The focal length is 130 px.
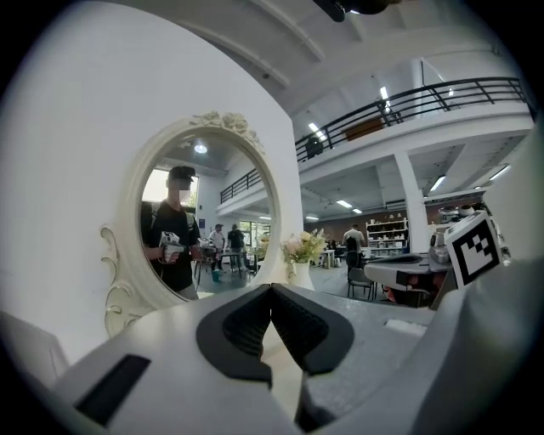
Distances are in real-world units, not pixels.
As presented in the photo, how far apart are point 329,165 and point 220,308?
2.839 metres

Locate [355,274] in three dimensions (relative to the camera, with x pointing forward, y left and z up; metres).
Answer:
(2.168, -1.649, -1.127)

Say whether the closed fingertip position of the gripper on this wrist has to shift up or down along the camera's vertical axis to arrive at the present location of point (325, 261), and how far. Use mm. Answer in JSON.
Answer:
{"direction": "down", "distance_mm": 1767}

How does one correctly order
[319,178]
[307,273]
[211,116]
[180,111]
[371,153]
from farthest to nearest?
[319,178] > [371,153] > [307,273] > [211,116] > [180,111]

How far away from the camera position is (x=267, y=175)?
1.718ft

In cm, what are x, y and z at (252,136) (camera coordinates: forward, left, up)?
(45.6, 8.0, 32.4)

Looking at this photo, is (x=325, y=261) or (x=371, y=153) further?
(x=325, y=261)

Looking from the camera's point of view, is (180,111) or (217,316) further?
(180,111)

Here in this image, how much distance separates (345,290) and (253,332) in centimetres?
347.3

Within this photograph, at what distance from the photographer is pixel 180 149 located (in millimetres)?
316

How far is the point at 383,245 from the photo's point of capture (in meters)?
5.107

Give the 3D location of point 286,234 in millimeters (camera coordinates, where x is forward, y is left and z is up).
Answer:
(526, -60, -70)

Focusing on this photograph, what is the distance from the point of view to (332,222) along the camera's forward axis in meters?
5.467

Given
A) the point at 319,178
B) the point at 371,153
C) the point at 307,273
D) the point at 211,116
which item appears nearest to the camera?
the point at 211,116

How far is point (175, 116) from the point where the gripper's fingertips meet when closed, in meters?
0.494

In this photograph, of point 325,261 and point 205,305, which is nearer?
point 205,305

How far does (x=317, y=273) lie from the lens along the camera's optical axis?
4337 mm

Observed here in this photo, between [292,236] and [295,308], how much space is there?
46.0cm

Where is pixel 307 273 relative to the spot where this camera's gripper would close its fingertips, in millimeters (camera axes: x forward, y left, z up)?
(362, -129, -163)

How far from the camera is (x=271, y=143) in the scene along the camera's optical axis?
58.6 centimetres

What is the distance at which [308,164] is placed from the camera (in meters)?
2.684

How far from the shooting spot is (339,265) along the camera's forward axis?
4835 millimetres

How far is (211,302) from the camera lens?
0.227 ft

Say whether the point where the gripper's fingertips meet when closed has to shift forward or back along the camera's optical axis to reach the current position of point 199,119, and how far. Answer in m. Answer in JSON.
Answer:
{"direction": "forward", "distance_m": 0.209}

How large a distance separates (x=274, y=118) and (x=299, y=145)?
3064 mm

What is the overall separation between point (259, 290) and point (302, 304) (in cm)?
3.7

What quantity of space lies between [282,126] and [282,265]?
0.831 meters
